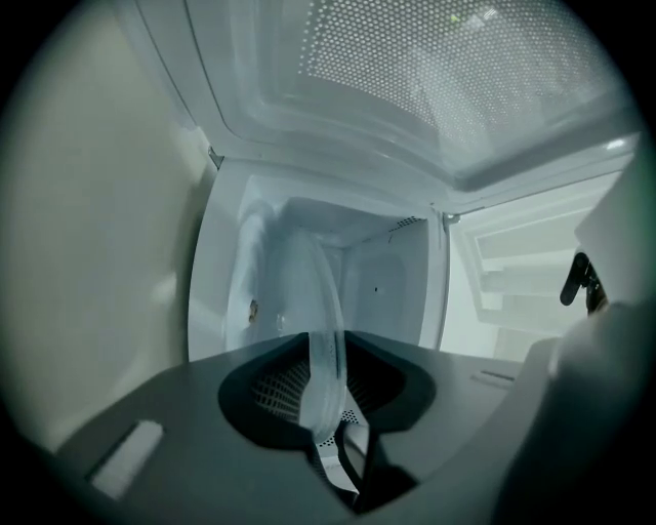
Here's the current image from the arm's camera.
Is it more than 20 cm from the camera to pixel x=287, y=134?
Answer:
No
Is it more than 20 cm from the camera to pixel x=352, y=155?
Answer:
No
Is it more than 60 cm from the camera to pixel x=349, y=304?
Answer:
No
